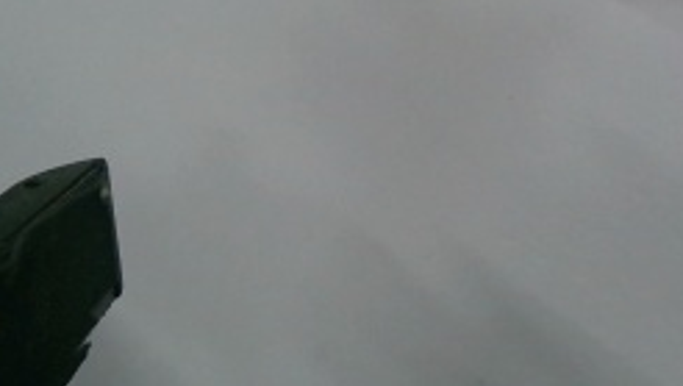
camera range to point (x=476, y=340) (millimeters) = 135
camera range to point (x=162, y=56) (millimeters) = 171
camera range to point (x=387, y=315) (millimeters) = 138
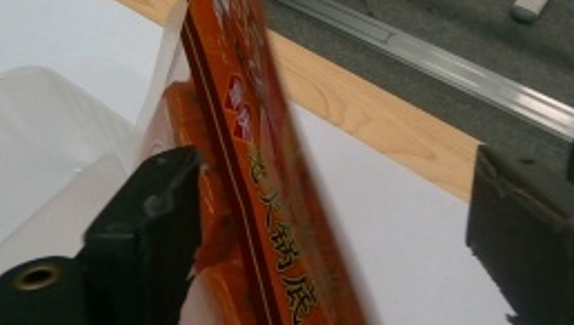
camera range to the packet at pixel (x=270, y=221) (millimeters) = 124
camera range to point (x=486, y=83) (millimeters) = 1176
camera range to point (x=194, y=79) (millimeters) = 157
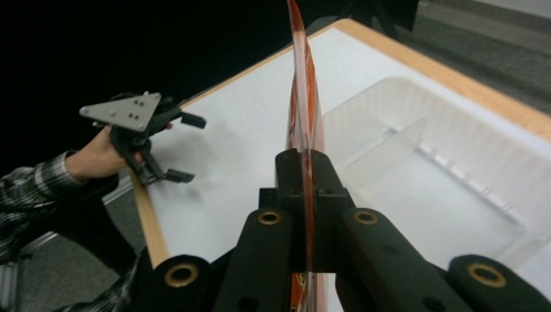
camera range to point (x=350, y=167) (millimeters) = 340
camera range to point (x=216, y=168) (millimeters) = 468
camera range to point (x=445, y=176) (millimeters) = 370
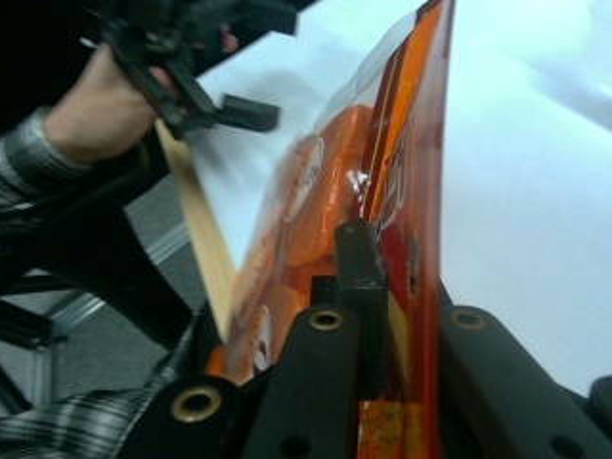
camera range to point (x=335, y=373) (millimeters) = 60
camera range to point (x=144, y=303) (millimeters) = 492
camera range to point (x=43, y=322) (millimeters) = 1342
